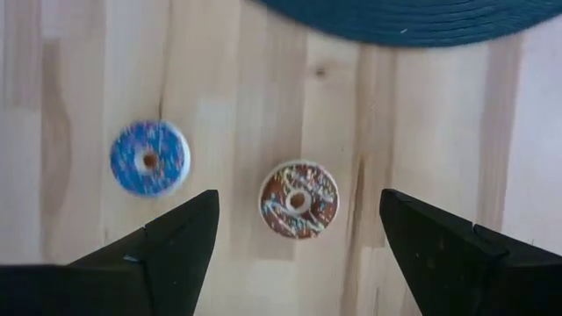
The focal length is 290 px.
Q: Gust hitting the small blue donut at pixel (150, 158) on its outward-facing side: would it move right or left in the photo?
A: Right
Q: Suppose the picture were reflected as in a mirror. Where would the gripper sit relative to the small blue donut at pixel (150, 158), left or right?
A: Left
